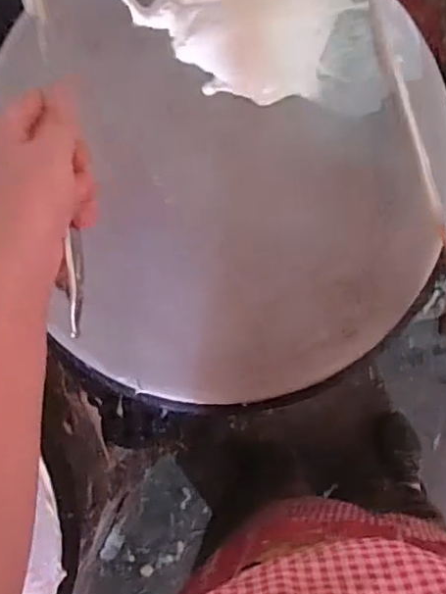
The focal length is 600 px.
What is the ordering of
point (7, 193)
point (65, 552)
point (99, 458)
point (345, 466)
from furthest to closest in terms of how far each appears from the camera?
point (345, 466) > point (99, 458) > point (65, 552) > point (7, 193)

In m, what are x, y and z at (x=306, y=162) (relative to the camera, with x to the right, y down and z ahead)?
(0.068, -0.104, 0.499)

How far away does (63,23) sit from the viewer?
1.688 feet

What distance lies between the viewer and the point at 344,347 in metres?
0.489

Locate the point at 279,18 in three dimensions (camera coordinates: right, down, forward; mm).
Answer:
(46, -213, 509)

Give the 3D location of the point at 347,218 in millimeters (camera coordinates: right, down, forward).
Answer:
(101, -61, 493)

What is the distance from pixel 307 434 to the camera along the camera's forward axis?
1249 millimetres

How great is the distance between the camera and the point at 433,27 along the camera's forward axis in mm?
1436

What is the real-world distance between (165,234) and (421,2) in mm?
1219

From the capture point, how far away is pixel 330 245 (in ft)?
1.630

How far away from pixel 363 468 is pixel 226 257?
86.9 cm

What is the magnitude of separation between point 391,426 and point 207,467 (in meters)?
0.420

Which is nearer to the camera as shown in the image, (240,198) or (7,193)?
(7,193)

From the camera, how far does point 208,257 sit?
510 millimetres

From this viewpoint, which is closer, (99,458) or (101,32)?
(101,32)

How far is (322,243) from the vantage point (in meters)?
0.498

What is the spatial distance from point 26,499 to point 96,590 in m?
1.059

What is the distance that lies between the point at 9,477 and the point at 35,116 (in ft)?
0.733

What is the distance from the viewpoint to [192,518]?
4.289 feet

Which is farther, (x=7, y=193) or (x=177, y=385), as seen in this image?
(x=177, y=385)

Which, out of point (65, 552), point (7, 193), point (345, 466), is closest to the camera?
point (7, 193)

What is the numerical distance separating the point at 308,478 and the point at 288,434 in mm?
104

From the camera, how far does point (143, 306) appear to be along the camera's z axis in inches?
19.85
